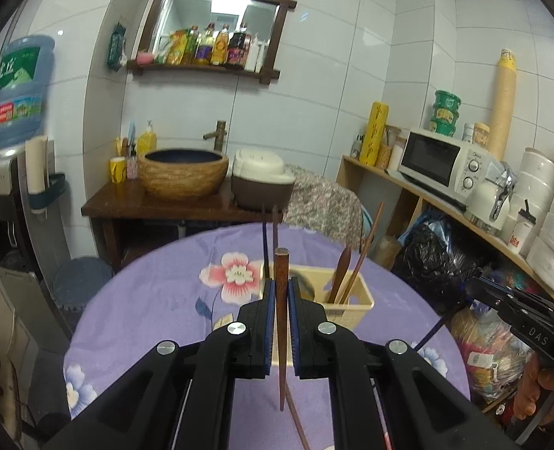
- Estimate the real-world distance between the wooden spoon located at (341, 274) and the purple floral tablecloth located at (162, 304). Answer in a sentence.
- I'd say 31.5 centimetres.
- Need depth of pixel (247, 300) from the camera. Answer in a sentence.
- The depth is 42.8 centimetres.
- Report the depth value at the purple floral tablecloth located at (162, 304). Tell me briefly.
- About 36.5 centimetres.
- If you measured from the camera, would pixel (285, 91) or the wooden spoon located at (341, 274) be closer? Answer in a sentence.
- The wooden spoon located at (341, 274) is nearer the lens.
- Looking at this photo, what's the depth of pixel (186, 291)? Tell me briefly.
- Close to 40.9 centimetres.
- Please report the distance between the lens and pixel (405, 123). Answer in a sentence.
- Pixel (405, 123) sits about 103.9 centimetres away.
